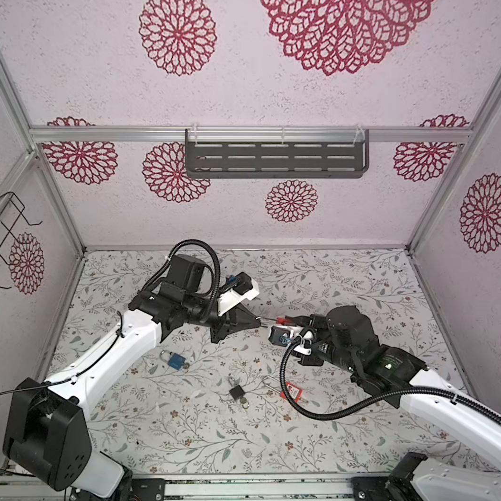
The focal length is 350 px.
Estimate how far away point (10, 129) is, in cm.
90.2
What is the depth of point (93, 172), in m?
1.044
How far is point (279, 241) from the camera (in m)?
1.273
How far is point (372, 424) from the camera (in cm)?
86.3
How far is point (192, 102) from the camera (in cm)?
89.1
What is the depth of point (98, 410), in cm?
87.8
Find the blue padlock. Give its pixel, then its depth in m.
(176, 361), 0.957 m
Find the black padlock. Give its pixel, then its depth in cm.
(237, 391), 90.7 cm
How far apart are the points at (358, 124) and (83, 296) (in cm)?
94.4
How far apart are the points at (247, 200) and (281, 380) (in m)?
0.679
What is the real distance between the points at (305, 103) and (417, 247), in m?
0.680
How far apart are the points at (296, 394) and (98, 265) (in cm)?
76.1
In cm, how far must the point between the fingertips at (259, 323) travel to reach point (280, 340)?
11.5
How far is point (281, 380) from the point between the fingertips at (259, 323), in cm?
15.2
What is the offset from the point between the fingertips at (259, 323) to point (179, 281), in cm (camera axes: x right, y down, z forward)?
-15.2, -8.8, -11.4
